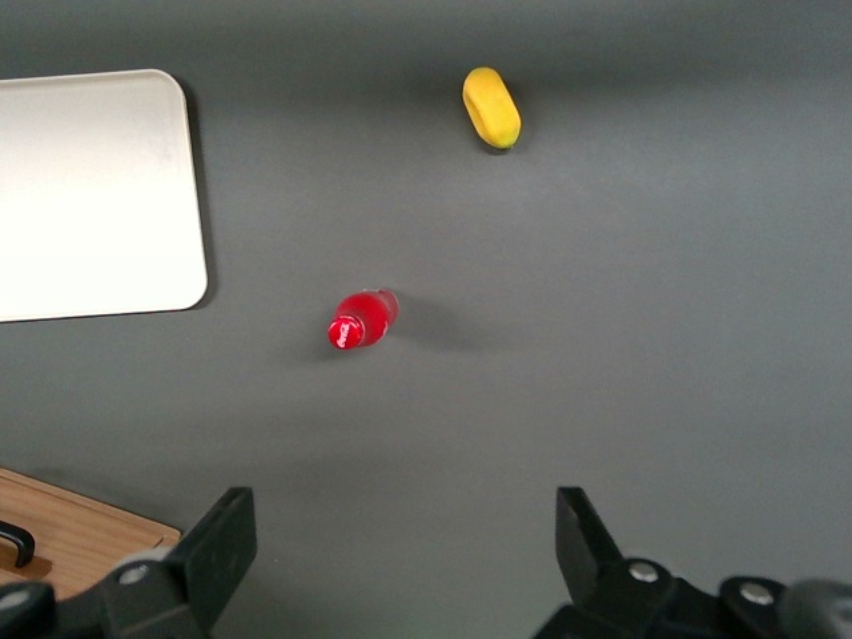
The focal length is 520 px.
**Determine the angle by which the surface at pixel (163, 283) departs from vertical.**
89 deg

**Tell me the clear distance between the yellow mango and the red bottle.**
19 cm

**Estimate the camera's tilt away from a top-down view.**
8 deg

